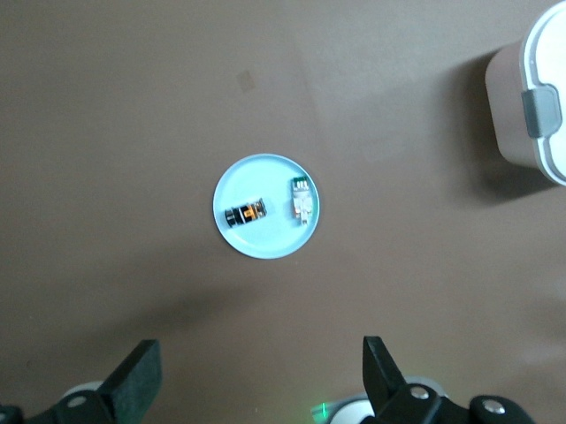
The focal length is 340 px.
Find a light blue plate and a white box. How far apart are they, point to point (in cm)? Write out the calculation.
Light blue plate: pixel (265, 249), depth ≈ 62.4 cm
White box: pixel (547, 63), depth ≈ 42.3 cm
Difference in the image plane ≈ 44.1 cm
Depth difference = 62.4 - 42.3 = 20.1 cm
Distance = √(difference in the image plane² + depth difference²) = √(44.1² + 20.1²) = 48.5 cm
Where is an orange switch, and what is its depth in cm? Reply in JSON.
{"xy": [246, 214], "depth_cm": 59.7}
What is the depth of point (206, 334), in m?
0.662
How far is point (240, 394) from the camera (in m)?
0.689
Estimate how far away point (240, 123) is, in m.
0.584
